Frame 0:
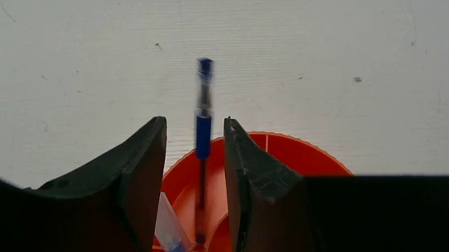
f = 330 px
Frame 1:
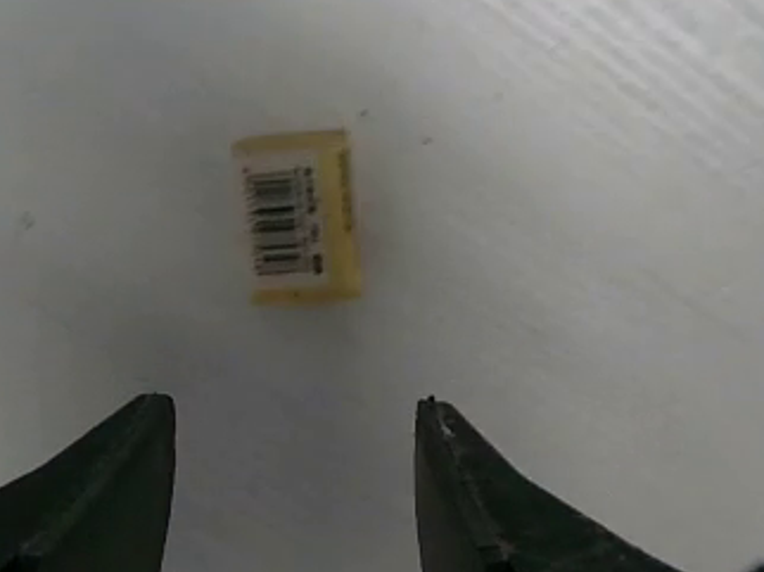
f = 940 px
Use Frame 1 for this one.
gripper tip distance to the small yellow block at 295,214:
46mm
